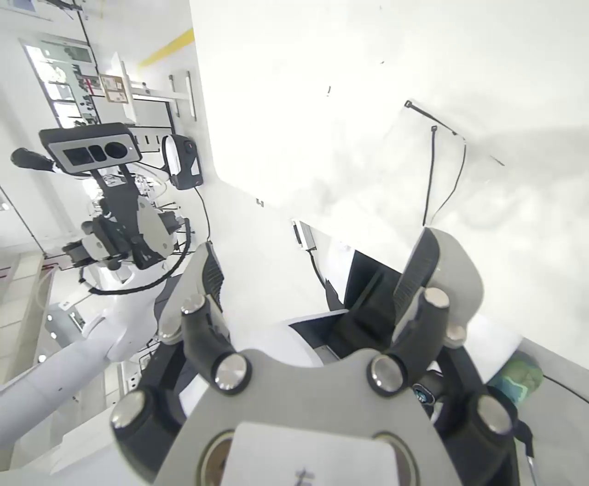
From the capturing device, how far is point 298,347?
0.38m

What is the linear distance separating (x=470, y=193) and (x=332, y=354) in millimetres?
635

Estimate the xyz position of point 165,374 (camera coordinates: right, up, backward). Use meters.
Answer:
(-0.048, -0.048, -0.067)

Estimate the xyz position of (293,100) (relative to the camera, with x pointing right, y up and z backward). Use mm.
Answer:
(-30, 202, -325)

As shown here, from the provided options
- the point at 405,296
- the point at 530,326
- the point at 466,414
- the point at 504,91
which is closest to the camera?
the point at 466,414

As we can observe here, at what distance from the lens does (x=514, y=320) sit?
19.3 cm

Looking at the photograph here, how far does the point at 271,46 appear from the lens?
0.33 m

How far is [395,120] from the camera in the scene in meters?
0.22

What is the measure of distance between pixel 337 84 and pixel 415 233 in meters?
0.21

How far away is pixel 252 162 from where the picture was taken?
1.534 ft

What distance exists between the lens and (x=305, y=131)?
0.32 metres

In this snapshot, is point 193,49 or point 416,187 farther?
point 193,49

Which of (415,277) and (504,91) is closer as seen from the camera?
(415,277)

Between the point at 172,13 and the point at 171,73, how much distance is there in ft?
1.97

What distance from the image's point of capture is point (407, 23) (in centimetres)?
19.2

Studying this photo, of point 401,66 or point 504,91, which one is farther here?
point 401,66

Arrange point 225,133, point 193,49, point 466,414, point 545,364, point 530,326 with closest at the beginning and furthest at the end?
1. point 466,414
2. point 530,326
3. point 225,133
4. point 545,364
5. point 193,49

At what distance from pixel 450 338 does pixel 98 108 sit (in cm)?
378.0

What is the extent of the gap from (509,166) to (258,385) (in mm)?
229

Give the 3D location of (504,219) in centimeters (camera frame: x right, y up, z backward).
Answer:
(16.8, 0.7, -18.0)

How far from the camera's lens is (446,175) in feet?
0.66

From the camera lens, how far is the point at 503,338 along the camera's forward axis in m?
0.48

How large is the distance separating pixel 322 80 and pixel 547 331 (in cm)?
36.0
